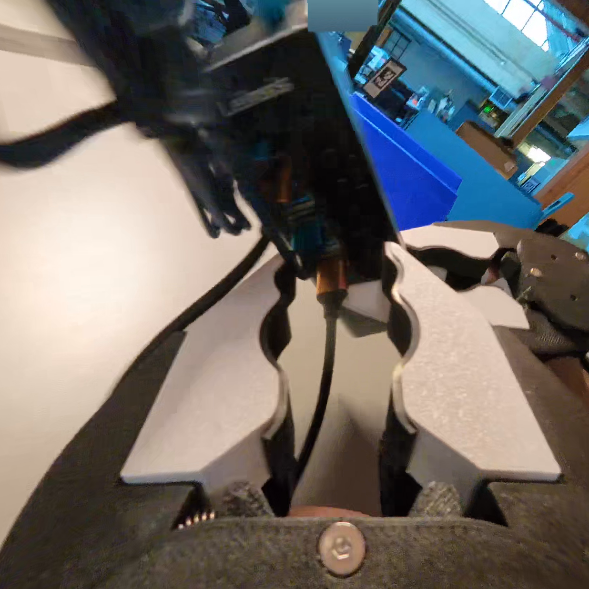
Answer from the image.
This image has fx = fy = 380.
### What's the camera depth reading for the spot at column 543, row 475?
5.8 centimetres

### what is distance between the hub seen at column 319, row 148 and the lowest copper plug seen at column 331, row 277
4.7 centimetres

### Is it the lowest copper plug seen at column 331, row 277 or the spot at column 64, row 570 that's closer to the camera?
The spot at column 64, row 570

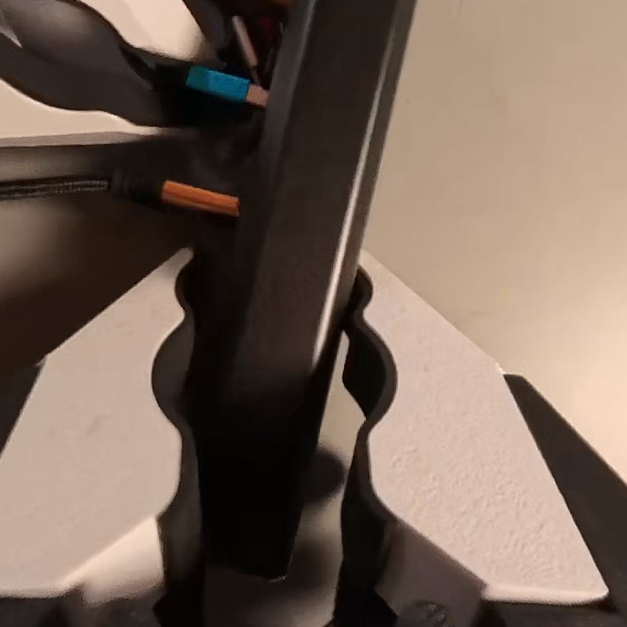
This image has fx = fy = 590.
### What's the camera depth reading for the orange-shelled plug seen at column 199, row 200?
13.0 centimetres

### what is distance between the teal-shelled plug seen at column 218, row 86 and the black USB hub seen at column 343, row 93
3.5 centimetres

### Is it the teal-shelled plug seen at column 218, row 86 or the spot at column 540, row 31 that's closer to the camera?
The teal-shelled plug seen at column 218, row 86

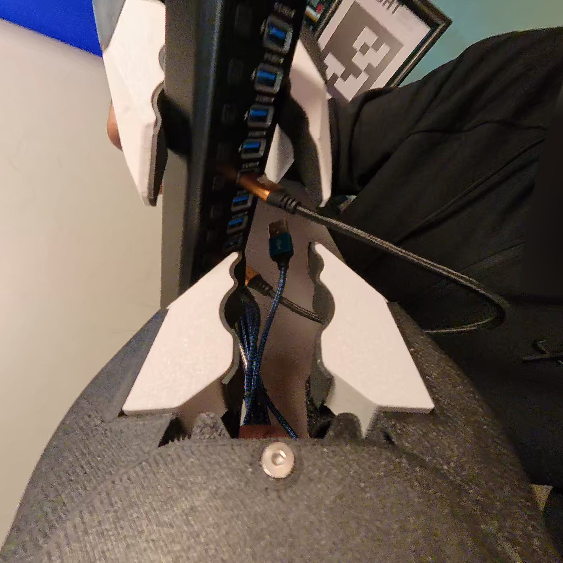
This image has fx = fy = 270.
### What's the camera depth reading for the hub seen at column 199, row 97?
8.9 centimetres

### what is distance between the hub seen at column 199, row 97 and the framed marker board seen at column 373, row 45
67.8 centimetres

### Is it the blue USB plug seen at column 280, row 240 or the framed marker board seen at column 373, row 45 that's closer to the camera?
The blue USB plug

